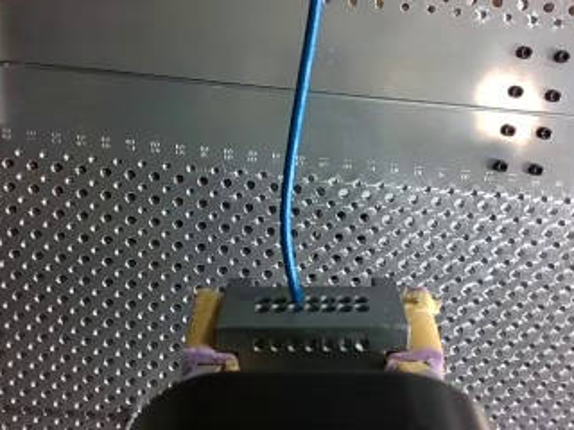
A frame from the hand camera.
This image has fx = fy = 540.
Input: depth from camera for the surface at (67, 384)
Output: 517 mm.
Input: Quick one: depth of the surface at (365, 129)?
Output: 444 mm.
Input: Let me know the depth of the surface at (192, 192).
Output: 466 mm.
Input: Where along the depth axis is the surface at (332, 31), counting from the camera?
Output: 423 mm.
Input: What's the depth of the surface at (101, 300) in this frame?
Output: 492 mm.
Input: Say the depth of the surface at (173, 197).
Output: 464 mm.
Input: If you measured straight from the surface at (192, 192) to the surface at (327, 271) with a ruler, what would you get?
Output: 137 mm.
